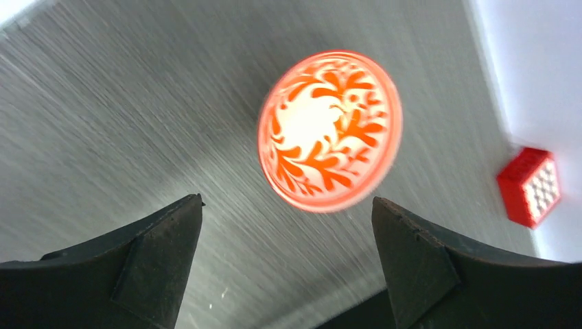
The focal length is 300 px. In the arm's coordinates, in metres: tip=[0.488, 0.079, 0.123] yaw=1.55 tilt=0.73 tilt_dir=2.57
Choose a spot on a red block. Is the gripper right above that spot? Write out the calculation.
Red block: at (528, 177)
Spot straight below the gripper: (230, 156)
Error right in the picture: about 0.374 m
Error up in the picture: about -0.055 m
Picture right, in the arm's axes = (cos(yaw), sin(yaw)) = (cos(1.55), sin(1.55)) = (0.021, 1.000)
Picture up, in the arm's axes = (-sin(yaw), cos(yaw)) = (-1.000, 0.021)
Move = error right * picture right + error up * picture up = 0.374 * (0.021, 1.000) + (-0.055) * (-1.000, 0.021) = (0.063, 0.373) m
New position = tip + move = (0.488, 0.079) + (0.063, 0.373) = (0.551, 0.452) m
Length of the move = sqrt(0.063^2 + 0.373^2) = 0.378 m
Lined up (within 0.02 m)? 0.378 >= 0.02, so no
